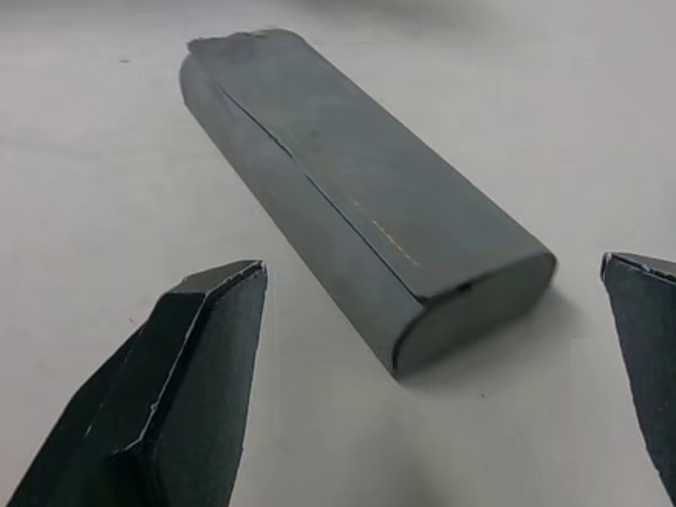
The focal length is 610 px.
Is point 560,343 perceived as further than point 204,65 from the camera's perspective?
No

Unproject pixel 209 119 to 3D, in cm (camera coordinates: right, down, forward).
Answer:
(-4.7, -4.9, 22.2)

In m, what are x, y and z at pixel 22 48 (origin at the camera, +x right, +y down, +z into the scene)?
(-0.136, -0.088, 0.261)

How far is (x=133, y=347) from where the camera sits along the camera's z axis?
7.2 cm

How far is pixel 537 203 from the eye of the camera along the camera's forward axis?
8.67 inches

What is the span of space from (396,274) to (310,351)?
3.3cm

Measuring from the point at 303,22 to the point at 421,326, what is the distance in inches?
8.46

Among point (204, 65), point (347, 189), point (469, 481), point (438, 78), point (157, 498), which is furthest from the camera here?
point (438, 78)

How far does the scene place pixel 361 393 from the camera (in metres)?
0.16

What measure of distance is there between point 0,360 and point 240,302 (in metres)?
0.09

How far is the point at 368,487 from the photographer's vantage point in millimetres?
140

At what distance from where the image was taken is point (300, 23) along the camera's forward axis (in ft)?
1.01

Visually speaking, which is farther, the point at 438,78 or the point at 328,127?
the point at 438,78

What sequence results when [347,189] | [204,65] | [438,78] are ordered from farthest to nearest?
[438,78], [204,65], [347,189]

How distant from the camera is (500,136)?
25.0 centimetres

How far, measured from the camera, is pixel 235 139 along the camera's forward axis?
0.20m

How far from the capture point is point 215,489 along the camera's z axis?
3.09 inches

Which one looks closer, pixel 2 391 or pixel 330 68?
pixel 2 391

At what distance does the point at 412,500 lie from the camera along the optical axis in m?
0.14

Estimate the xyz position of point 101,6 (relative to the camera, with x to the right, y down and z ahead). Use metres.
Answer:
(-0.116, -0.121, 0.296)

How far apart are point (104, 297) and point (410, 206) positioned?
8.8 cm

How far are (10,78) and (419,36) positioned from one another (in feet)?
0.64
